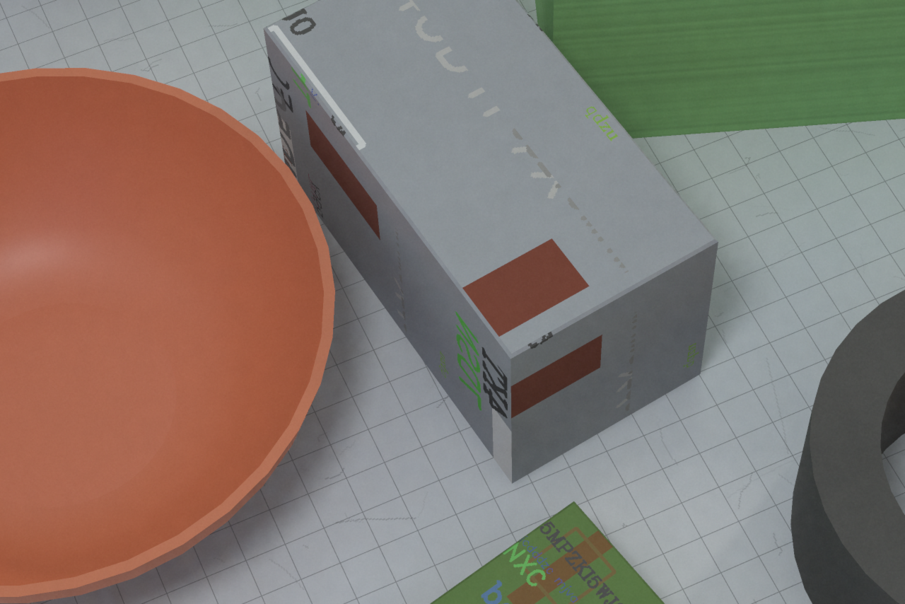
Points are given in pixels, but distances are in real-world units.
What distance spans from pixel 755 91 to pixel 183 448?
0.20 m

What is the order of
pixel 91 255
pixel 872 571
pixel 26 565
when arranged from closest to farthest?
pixel 872 571 → pixel 26 565 → pixel 91 255

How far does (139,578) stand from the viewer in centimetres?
61.5

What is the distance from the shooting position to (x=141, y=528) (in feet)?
2.01

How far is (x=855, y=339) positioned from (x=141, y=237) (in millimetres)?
210

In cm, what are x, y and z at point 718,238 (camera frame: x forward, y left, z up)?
(66.7, -7.9, 1.9)

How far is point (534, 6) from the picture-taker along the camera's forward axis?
71.4 centimetres

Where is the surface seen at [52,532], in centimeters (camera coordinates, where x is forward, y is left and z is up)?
(61.7, 11.0, -6.3)

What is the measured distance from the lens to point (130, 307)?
2.149 feet

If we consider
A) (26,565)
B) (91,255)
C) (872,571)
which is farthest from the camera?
(91,255)

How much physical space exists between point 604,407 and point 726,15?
0.385 ft

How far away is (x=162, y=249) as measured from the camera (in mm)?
656

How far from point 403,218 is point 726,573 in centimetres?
13.1

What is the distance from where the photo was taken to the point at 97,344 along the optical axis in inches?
25.56

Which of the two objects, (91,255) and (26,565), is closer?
(26,565)

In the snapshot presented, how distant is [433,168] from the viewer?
23.47 inches

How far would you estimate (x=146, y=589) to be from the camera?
2.012 ft

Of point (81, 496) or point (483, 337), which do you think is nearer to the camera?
point (483, 337)

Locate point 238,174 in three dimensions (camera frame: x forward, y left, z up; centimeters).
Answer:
(63.6, 6.0, 3.6)

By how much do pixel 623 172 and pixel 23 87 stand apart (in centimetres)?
17.6

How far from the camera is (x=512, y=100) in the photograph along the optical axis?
1.992 feet

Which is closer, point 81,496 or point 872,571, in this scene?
point 872,571

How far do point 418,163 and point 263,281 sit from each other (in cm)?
6.7
